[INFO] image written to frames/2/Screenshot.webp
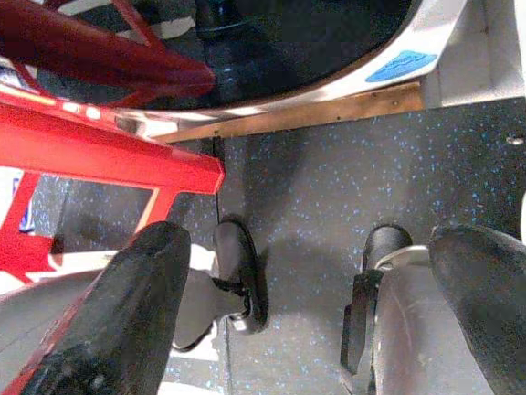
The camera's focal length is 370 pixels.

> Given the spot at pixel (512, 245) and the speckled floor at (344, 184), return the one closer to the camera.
the spot at pixel (512, 245)
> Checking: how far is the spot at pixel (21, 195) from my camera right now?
27.9 inches
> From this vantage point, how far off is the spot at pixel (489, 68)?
26.9 inches
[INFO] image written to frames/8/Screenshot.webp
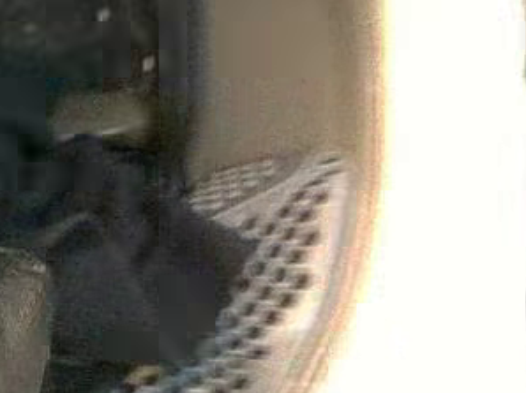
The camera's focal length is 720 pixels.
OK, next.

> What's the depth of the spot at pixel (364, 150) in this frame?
9.3 inches
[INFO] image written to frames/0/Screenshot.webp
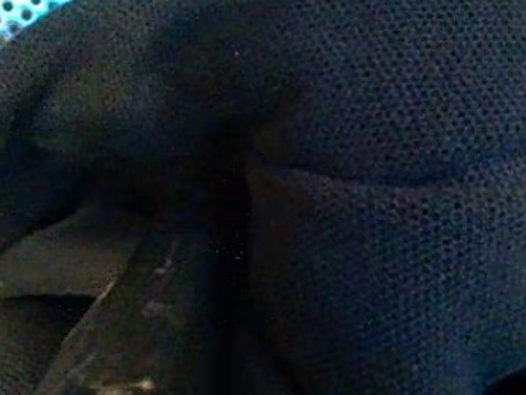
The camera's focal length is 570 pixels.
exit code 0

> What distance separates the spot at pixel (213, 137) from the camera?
2.8 inches
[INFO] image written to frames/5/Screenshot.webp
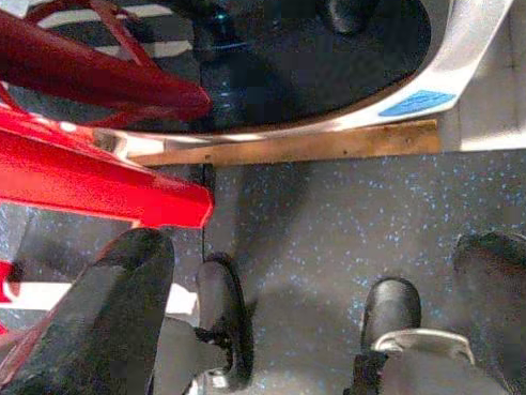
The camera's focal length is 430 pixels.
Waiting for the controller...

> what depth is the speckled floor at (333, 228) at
24.6 inches
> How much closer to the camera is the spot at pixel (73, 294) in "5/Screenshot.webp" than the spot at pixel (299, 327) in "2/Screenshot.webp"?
21.6 inches
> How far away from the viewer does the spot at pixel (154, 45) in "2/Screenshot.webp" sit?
21.6 inches
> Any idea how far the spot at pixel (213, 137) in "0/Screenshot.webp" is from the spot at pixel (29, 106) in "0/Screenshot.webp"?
1.1 inches
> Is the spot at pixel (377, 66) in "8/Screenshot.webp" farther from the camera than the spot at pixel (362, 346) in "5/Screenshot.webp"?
no
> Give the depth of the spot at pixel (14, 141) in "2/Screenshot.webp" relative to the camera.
13.2 inches
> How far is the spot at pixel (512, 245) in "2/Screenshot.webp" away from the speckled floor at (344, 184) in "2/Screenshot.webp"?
20.6 inches
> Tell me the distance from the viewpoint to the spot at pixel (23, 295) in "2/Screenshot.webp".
8.1 inches
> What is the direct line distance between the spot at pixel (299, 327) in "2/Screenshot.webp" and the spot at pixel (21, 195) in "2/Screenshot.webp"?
23.2 inches
